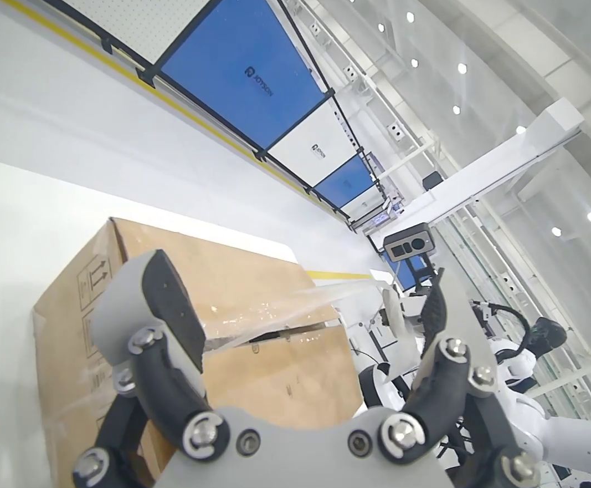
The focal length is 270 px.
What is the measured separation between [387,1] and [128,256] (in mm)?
10795

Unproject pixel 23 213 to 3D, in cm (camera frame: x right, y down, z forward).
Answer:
(-32.0, -3.6, 30.5)

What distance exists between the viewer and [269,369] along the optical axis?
24.7 centimetres

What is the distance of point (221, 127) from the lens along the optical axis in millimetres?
2797

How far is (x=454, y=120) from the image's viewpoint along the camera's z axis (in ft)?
24.556

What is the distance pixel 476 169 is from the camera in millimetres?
6500

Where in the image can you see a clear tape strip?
(325, 295)

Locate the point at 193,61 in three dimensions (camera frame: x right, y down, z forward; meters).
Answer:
(-0.808, -1.442, 2.112)

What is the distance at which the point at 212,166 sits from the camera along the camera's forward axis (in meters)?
2.215

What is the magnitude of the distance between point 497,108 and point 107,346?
31.140 feet

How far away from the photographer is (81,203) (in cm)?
37.7

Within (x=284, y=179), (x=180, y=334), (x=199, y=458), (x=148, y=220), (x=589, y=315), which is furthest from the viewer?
(x=589, y=315)

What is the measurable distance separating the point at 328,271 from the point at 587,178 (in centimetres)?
766.8

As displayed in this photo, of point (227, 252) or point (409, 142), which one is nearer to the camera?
point (227, 252)

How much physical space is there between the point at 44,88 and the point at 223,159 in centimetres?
136.9

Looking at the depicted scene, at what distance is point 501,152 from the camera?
244.13 inches

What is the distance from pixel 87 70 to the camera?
1.529 meters

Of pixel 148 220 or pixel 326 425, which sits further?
pixel 148 220
